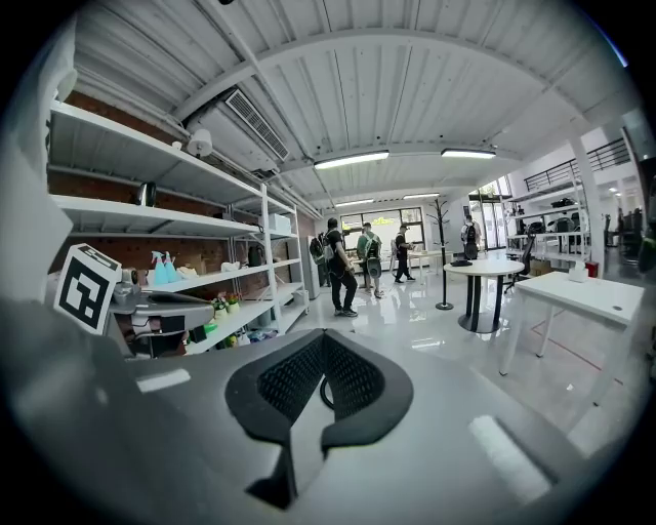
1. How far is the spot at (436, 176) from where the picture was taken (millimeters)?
Roughly 3467 mm
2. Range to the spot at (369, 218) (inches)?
Roughly 229.6 in
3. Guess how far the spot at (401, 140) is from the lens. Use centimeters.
Roughly 213.4 cm
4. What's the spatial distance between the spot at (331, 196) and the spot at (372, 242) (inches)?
Roughly 77.2 in
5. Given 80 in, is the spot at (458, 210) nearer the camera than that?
No
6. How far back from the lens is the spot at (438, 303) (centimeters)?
Roughly 229.3 cm
